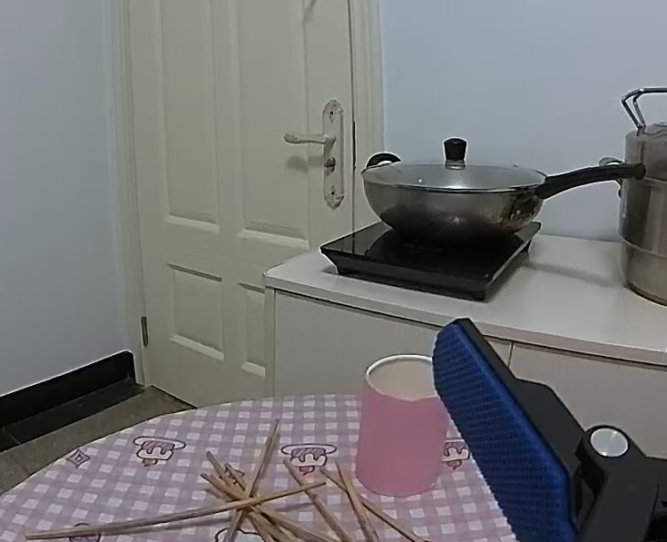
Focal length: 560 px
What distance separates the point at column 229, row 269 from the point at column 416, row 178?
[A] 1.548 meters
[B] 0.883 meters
[B]
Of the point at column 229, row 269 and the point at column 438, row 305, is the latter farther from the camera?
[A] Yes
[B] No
[B]
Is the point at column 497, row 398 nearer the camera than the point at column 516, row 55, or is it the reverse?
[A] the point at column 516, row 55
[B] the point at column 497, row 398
[B]
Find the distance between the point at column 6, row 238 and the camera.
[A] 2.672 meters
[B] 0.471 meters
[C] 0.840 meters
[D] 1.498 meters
[D]
